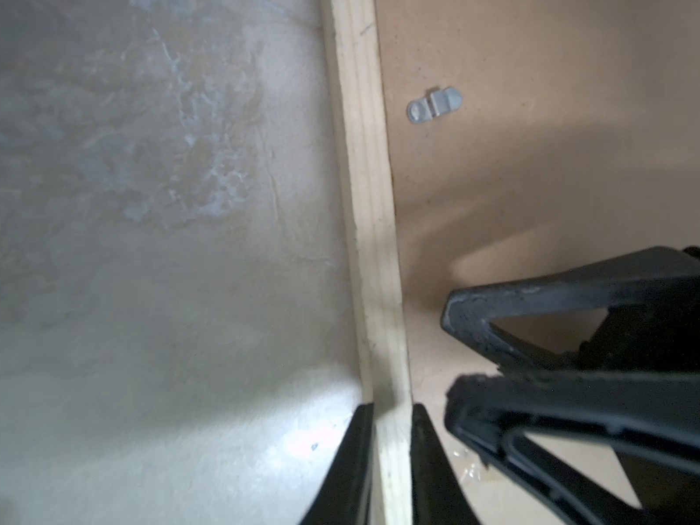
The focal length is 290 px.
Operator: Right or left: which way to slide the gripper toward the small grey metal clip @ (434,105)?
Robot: right
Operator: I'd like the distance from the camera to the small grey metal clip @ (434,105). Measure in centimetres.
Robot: 12.2 centimeters
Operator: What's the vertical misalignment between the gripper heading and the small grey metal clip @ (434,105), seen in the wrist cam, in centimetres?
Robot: up: 8.4 centimeters
